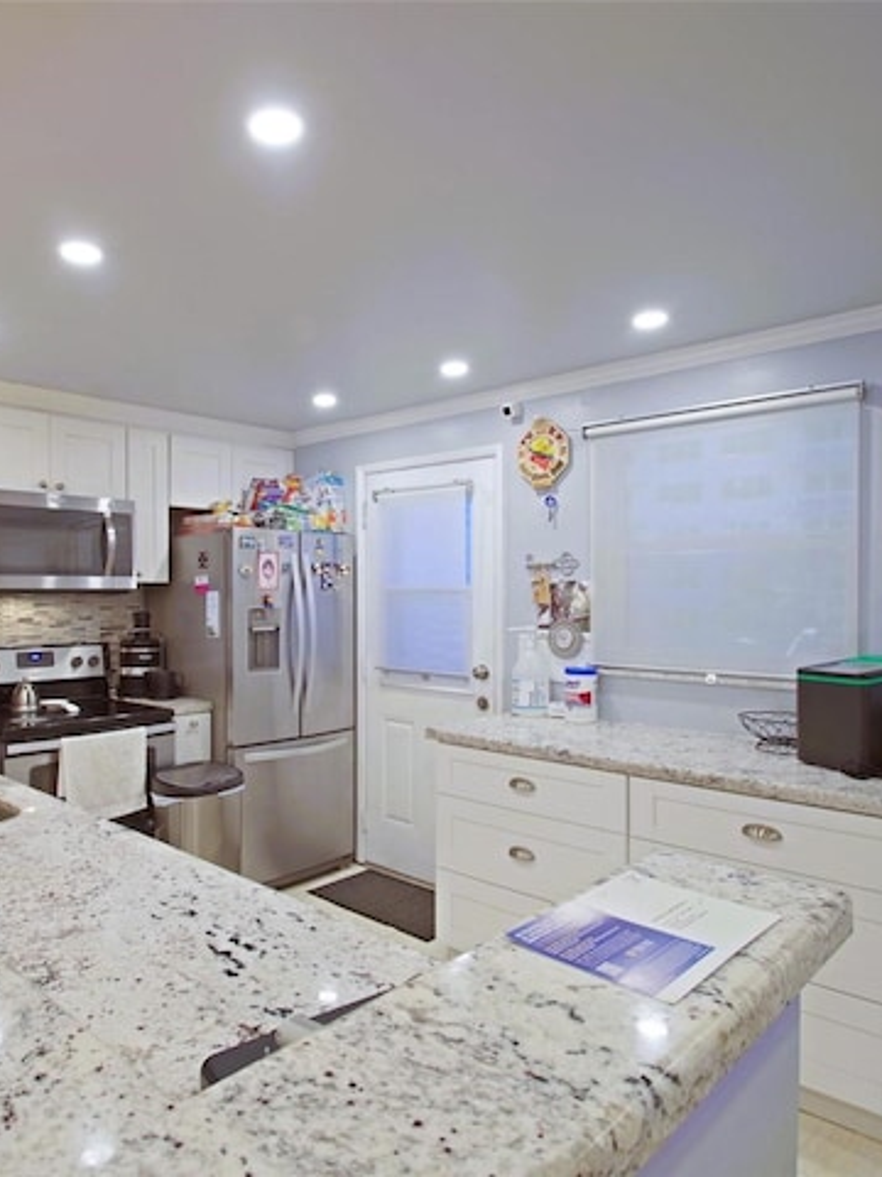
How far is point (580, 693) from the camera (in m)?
3.05
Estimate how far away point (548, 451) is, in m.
3.33
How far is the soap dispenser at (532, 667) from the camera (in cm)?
329.3
